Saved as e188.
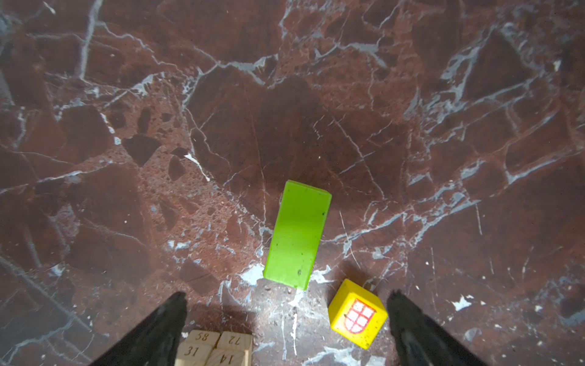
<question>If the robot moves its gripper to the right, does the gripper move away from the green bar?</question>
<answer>Nope</answer>
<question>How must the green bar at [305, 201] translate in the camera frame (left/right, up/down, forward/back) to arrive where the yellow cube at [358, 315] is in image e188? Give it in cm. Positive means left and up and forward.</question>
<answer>[-3.7, -7.4, 1.1]</answer>
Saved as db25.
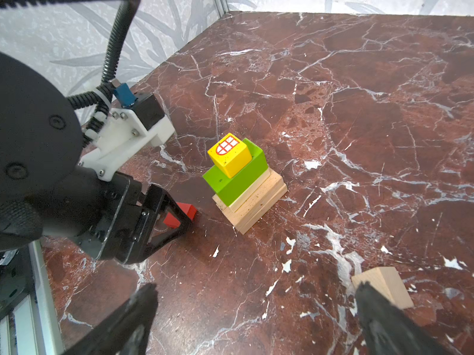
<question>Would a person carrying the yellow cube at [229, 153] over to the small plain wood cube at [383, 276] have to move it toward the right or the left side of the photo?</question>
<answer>right</answer>
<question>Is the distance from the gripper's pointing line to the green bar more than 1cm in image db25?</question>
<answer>Yep</answer>
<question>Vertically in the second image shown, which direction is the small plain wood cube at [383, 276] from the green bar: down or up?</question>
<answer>down</answer>
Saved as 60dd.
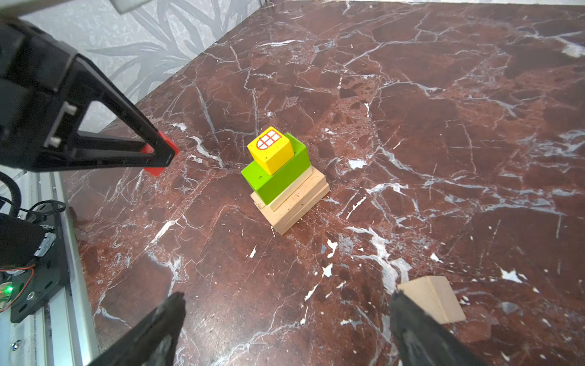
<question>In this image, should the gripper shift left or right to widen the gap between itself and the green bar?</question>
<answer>right</answer>
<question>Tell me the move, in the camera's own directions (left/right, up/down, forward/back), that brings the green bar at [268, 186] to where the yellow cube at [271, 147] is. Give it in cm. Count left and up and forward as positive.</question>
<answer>[-0.3, 3.0, -1.6]</answer>
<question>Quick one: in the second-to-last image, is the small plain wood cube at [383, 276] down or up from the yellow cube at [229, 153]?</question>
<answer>down</answer>
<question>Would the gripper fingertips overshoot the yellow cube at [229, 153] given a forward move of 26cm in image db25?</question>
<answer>Yep</answer>
